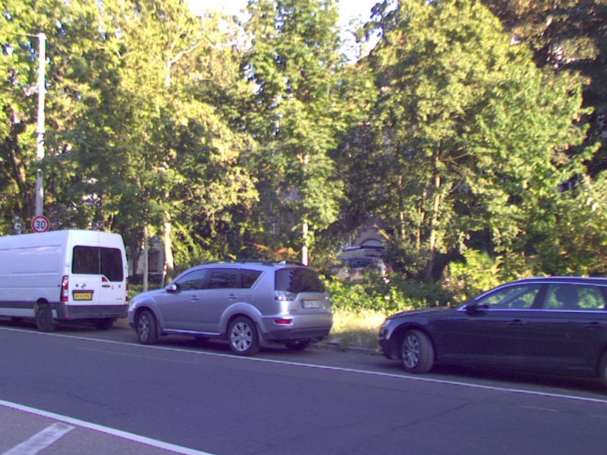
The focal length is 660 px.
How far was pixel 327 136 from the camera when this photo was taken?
1487 centimetres

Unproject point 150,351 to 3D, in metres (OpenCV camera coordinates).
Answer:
(-3.09, 2.44, 13.07)

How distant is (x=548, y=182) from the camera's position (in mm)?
14805

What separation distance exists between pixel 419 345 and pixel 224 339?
3.77 m

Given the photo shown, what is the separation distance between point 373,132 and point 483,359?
10.4m

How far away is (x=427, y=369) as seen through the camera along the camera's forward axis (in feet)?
32.0

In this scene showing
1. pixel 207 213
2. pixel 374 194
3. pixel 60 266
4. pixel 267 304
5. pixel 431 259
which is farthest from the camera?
pixel 207 213

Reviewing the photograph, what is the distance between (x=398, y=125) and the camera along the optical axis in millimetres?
18617

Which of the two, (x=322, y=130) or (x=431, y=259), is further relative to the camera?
(x=431, y=259)

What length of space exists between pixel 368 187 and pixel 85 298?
1002 centimetres

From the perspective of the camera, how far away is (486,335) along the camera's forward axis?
928cm

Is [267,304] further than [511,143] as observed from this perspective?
No

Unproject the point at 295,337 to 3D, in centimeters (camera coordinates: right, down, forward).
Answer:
(-15, 184, 1137)

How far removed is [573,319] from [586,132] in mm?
8586

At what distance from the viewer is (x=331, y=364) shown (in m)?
11.4

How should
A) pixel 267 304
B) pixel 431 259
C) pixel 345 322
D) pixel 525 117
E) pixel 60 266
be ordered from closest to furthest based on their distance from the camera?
1. pixel 267 304
2. pixel 345 322
3. pixel 60 266
4. pixel 525 117
5. pixel 431 259

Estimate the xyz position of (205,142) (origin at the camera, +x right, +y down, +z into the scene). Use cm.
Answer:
(-283, -239, 1899)

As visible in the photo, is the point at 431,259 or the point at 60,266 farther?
the point at 431,259

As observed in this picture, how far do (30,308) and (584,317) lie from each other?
12641 mm

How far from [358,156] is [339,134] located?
6317mm

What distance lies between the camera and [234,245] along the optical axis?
26196 millimetres

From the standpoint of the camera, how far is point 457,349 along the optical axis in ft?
31.2

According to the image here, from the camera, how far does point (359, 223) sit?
23.4 meters
